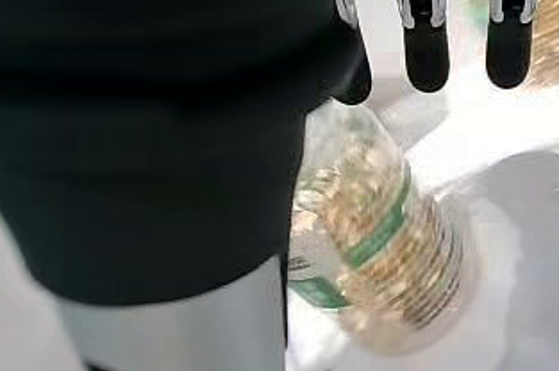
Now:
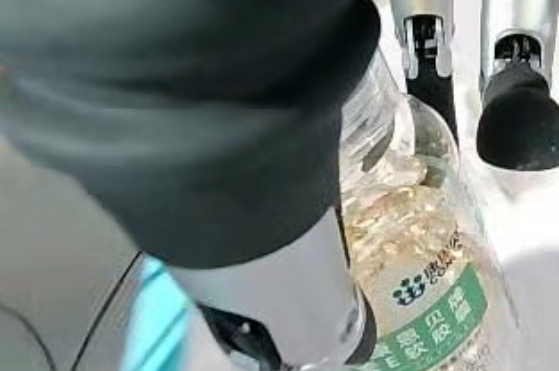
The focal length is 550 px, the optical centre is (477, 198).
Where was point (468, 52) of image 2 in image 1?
out of view
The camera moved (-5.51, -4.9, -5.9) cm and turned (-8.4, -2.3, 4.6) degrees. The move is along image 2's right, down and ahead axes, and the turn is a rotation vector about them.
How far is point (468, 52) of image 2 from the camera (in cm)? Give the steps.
Match in image 1: out of view, so can't triangulate
Estimated depth ≈ 32.1 cm
